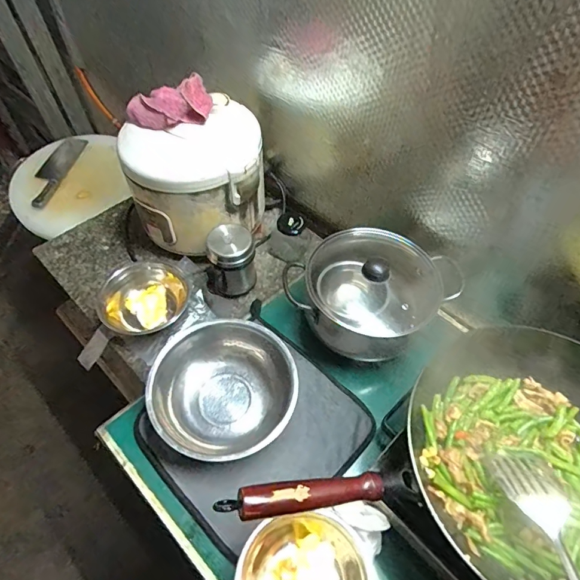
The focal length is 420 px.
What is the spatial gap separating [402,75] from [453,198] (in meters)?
0.201

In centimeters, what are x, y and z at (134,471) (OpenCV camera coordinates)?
(-23.1, 26.9, 62.4)

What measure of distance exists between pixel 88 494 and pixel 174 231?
1.044 metres

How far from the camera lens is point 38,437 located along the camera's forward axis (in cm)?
146.2

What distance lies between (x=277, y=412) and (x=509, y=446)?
329 millimetres

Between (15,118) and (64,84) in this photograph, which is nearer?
(64,84)

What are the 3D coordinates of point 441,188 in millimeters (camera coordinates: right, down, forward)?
(243, -162, 674)

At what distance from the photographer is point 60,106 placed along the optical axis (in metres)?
1.667

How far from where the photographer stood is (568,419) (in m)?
0.595

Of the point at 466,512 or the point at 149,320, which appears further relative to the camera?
the point at 149,320

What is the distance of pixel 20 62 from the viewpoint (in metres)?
1.342

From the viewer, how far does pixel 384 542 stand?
1.826ft

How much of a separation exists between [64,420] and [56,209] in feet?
2.650

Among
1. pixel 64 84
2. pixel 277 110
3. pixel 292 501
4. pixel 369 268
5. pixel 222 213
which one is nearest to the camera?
pixel 292 501

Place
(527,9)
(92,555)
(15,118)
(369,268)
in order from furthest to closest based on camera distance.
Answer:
(15,118) > (92,555) > (369,268) > (527,9)

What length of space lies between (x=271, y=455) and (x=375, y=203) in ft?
1.613

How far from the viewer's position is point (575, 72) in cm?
46.8

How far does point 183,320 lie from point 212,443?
23.7 centimetres

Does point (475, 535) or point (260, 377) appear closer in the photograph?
point (475, 535)

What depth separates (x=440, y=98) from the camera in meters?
0.589

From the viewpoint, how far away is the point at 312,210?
979mm

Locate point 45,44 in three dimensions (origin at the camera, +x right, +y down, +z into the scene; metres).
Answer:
(-0.804, -0.808, 1.387)

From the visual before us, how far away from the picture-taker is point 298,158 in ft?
3.006
